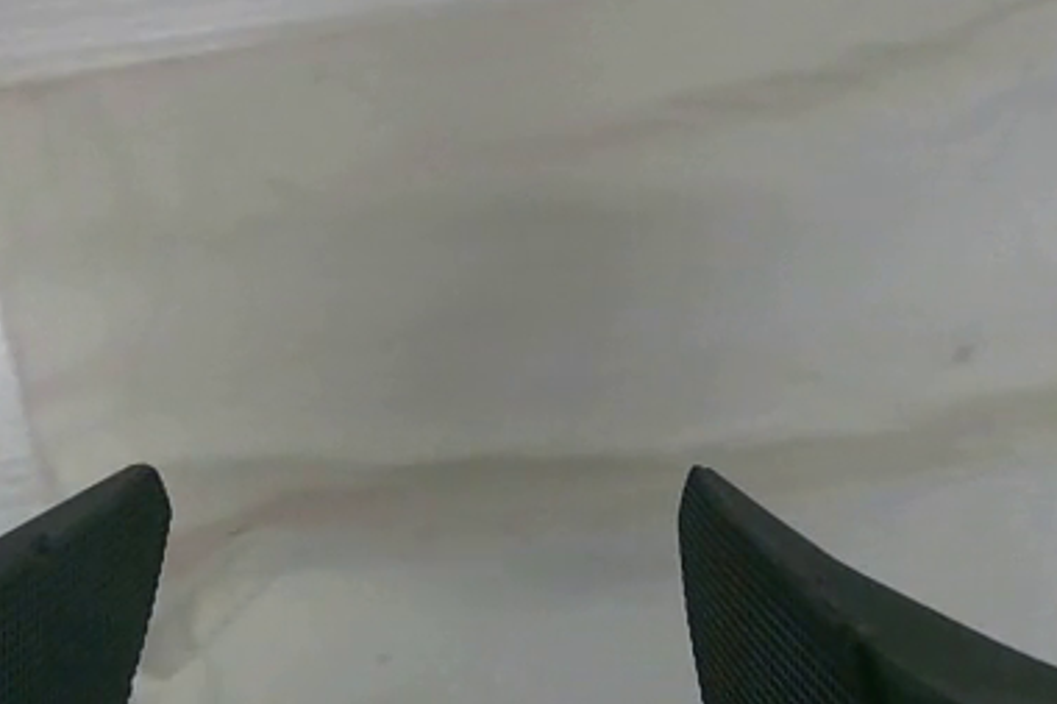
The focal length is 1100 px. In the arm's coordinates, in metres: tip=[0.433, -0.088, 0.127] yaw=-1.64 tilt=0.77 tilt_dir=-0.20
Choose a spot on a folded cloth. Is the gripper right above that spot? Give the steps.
Folded cloth: at (682, 243)
Where the gripper would land: (375, 376)
Gap right in the image: about 0.075 m
Gap up in the image: about 0.032 m
Image right, in the arm's axes = (cos(yaw), sin(yaw)) = (cos(-1.64), sin(-1.64)) = (-0.069, -0.998)
Image up, in the arm's axes = (-sin(yaw), cos(yaw)) = (0.998, -0.069)
Move = gap right * image right + gap up * image up = 0.075 * (-0.069, -0.998) + 0.032 * (0.998, -0.069) = (0.027, -0.077) m
Target = tip + move = (0.433, -0.088) + (0.027, -0.077) = (0.460, -0.165) m
Length of the move = sqrt(0.027^2 + (-0.077)^2) = 0.082 m
Lined up (within 0.02 m)? 0.082 >= 0.02, so no
